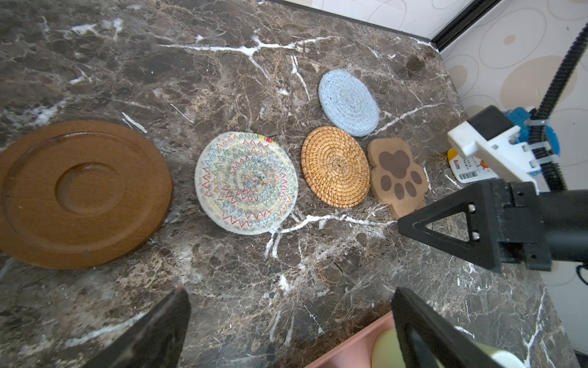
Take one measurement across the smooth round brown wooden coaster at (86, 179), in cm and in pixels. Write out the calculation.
True size ≈ 10.8 cm
Opposite edges: (86, 120), (86, 266)
Size in the image = 266 − 120 = 146 px
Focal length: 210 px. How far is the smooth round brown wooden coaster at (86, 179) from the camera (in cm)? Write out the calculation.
Depth = focal length × true size / size in the image = 210 × 10.8 / 146 = 15.5 cm
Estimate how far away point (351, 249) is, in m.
0.250
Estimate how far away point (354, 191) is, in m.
0.268
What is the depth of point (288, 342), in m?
0.194
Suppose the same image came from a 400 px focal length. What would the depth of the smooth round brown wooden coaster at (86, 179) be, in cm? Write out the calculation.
Depth = focal length × true size / size in the image = 400 × 10.8 / 146 = 29.6 cm
